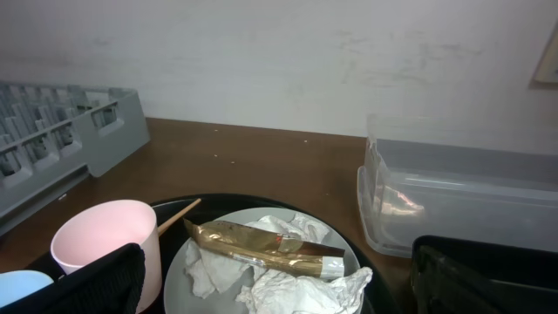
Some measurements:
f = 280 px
Prompt: Relative to my fingertips, how far to the side is the plate at (x=220, y=300)? Report lengths in mm.
Response: Close to 54 millimeters to the left.

Prompt: In the tool frame, what's the up-or-down component of the offset to the plate at (x=220, y=300) from the tool axis? Report lengths in mm.
Response: 162 millimeters down.

Prompt: How far into the scene is the plate at (x=220, y=300), counting from the camera? Report lengths in mm.
Response: About 264 millimeters from the camera.

